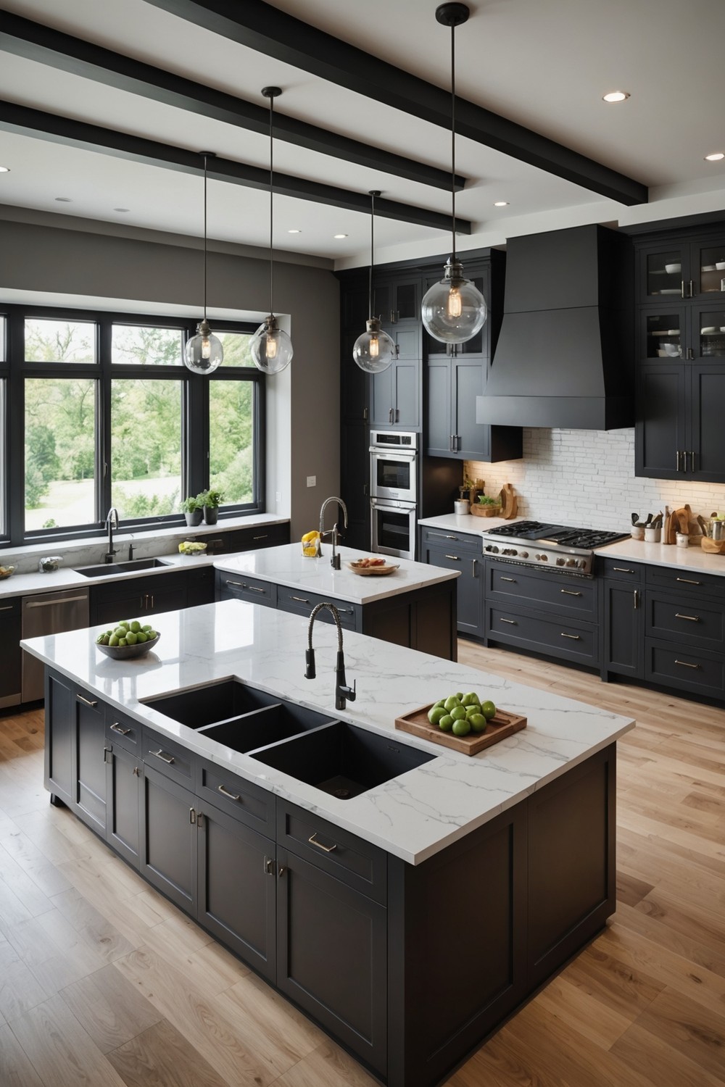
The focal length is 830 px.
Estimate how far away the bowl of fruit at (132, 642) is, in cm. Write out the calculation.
Endpoints: (96, 642), (160, 636)
Actual size ≈ 30.4 cm
Size in pixels = √((160 - 96)² + (642 - 636)²) = 64 px
Distance = focal length × actual size / size in pixels = 830 × 30.4 / 64 = 394.2 cm
